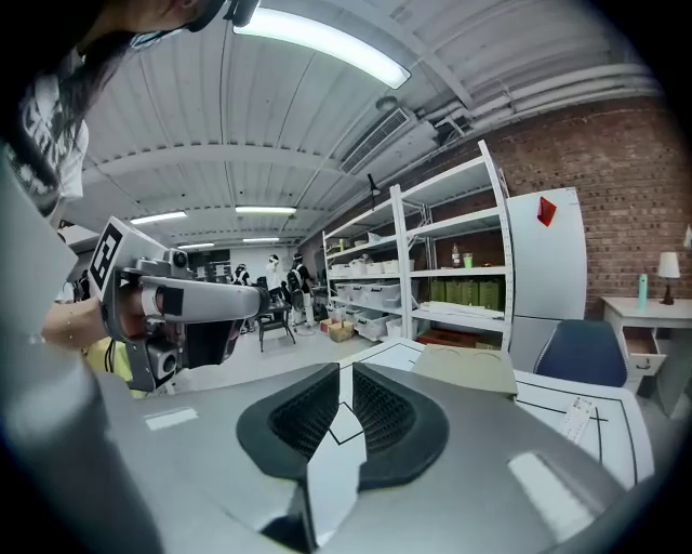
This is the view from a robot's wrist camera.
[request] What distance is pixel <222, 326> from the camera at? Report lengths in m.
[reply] Roughly 0.13 m.
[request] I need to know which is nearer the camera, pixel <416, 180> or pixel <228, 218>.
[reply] Pixel <416, 180> is closer.
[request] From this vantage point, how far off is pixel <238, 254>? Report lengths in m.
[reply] Pixel <238, 254> sits about 5.30 m away.
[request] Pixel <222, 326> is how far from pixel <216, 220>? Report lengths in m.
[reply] Somewhere around 5.05 m.
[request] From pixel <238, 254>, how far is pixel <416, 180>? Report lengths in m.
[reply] It's about 5.92 m.
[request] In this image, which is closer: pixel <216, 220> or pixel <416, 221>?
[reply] Pixel <416, 221>, I think.
